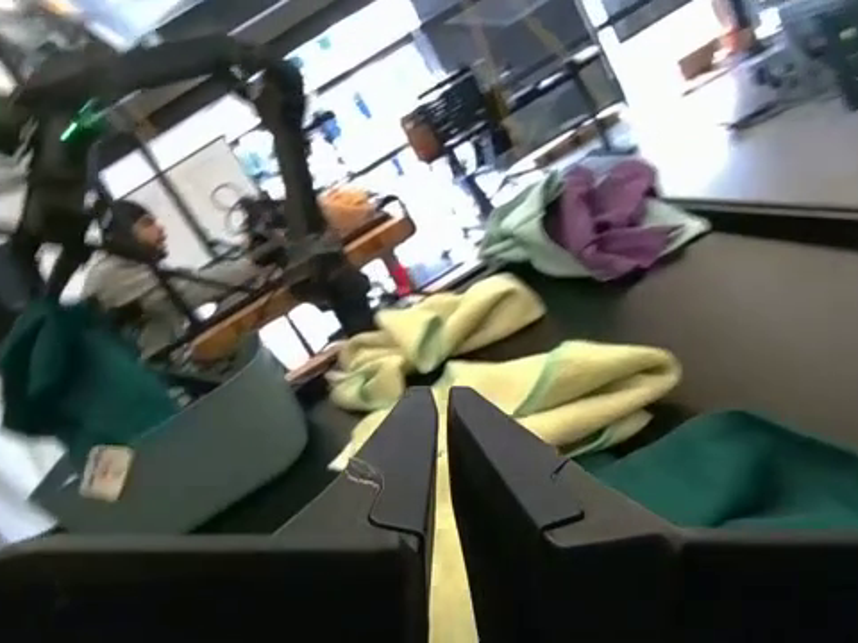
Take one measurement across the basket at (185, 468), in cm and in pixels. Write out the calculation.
Physical size ~ 25.2 cm
Opposite edges: (65, 528), (295, 400)
Size in pixels = sqrt((295 - 65)**2 + (528 - 400)**2) = 263 px
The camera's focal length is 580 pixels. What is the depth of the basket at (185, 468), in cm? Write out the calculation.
Distance from the camera = focal length * physical size / size in pixels = 580 * 25.2 / 263 = 55.6 cm
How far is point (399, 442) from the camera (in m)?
0.081
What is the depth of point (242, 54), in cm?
70.8
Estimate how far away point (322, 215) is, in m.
0.755
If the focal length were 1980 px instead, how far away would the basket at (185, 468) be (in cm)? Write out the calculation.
Distance from the camera = focal length * physical size / size in pixels = 1980 * 25.2 / 263 = 189.7 cm
